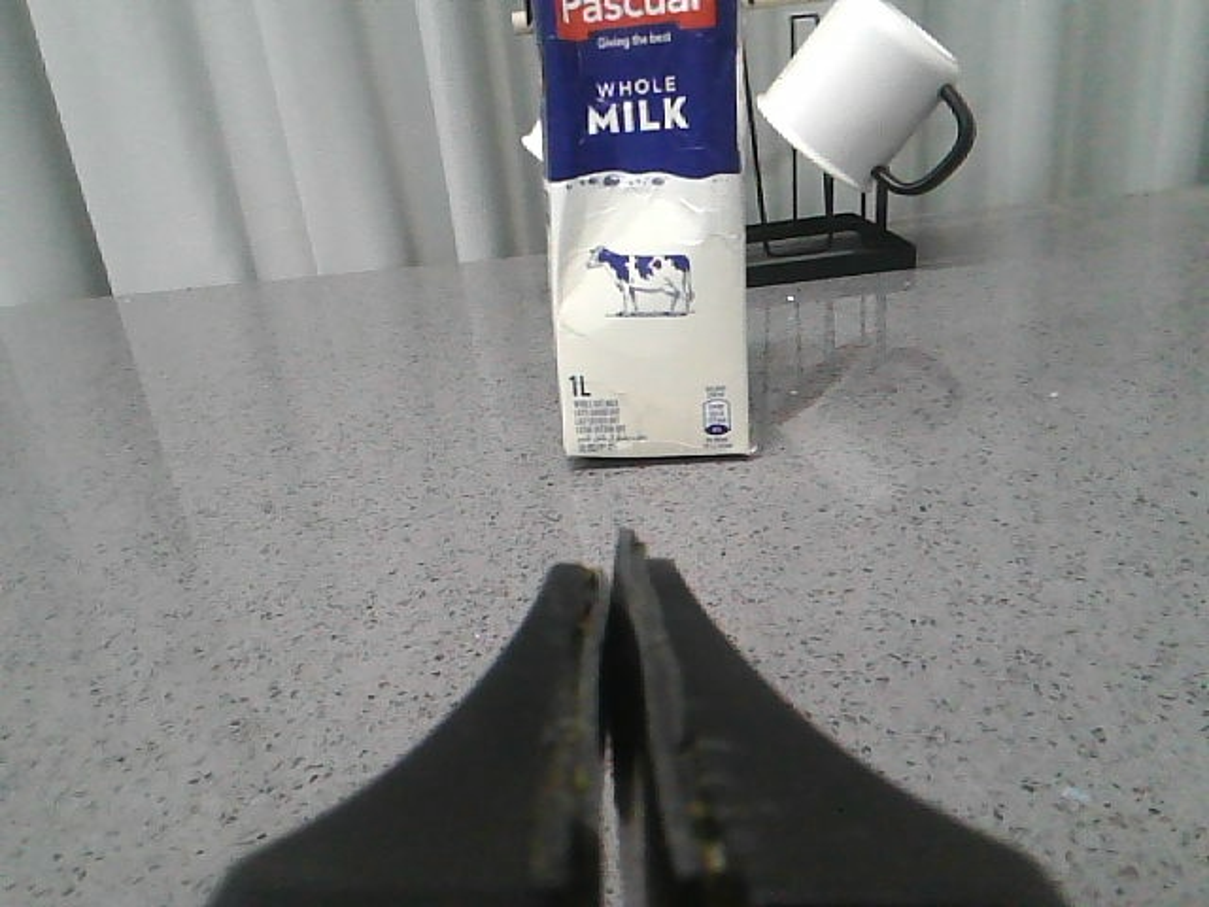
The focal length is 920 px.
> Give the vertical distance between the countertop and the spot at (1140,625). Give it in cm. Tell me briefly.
It's 0.0 cm up.
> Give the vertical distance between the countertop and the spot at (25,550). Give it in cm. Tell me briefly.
It's 0.0 cm up.
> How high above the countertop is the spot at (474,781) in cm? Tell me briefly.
It's 11.1 cm up.
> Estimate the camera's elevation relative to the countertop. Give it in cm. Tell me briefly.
It's 16.1 cm up.
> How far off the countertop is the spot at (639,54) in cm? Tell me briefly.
It's 15.2 cm up.
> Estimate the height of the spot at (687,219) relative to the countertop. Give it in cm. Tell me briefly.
It's 9.6 cm up.
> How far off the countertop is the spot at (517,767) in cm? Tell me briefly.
Its height is 11.0 cm.
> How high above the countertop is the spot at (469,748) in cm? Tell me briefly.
Its height is 11.0 cm.
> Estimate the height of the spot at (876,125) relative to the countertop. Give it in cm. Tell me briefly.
It's 9.4 cm up.
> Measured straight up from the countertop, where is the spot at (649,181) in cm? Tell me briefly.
Its height is 11.1 cm.
